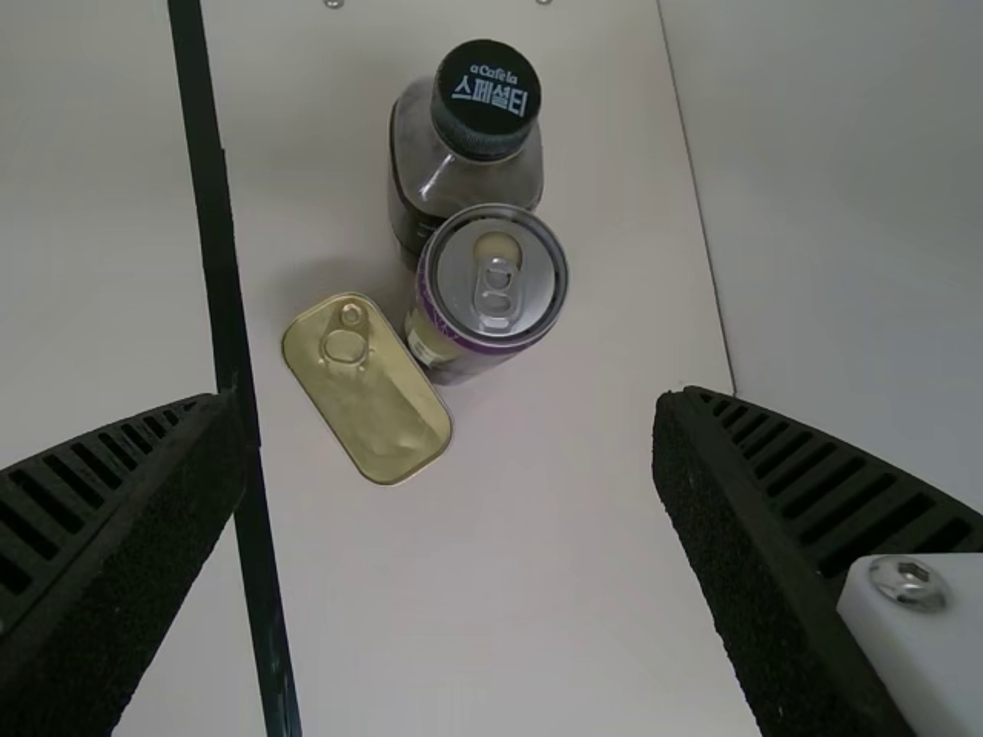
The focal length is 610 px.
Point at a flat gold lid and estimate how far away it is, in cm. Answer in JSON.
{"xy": [370, 407], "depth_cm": 31.0}
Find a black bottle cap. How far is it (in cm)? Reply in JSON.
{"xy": [487, 100], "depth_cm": 21.6}
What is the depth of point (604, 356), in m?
0.390
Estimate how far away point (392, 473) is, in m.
0.309
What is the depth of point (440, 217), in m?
0.257
